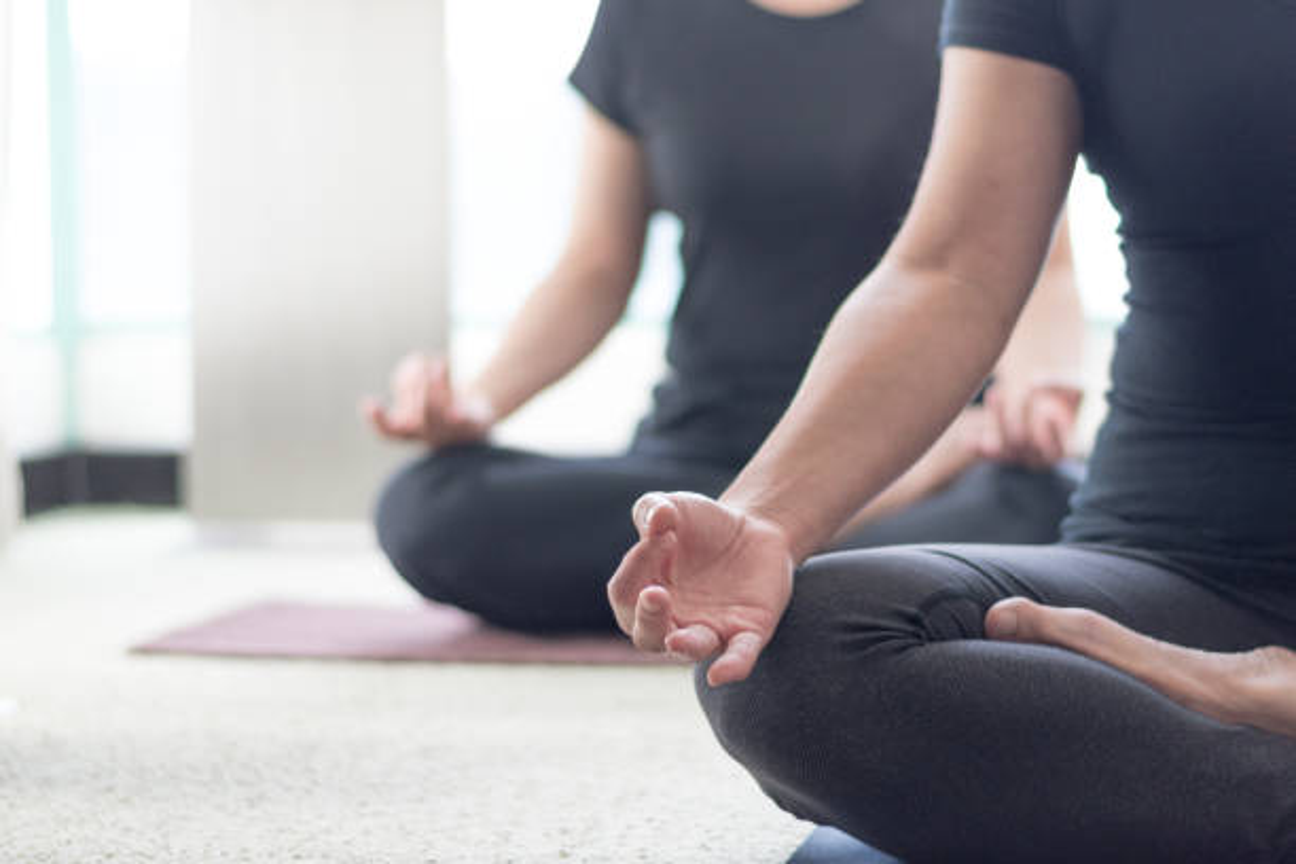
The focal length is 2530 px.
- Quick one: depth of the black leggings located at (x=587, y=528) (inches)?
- approx. 92.8 inches
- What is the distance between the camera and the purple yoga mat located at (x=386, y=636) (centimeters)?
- approx. 244.8 centimeters
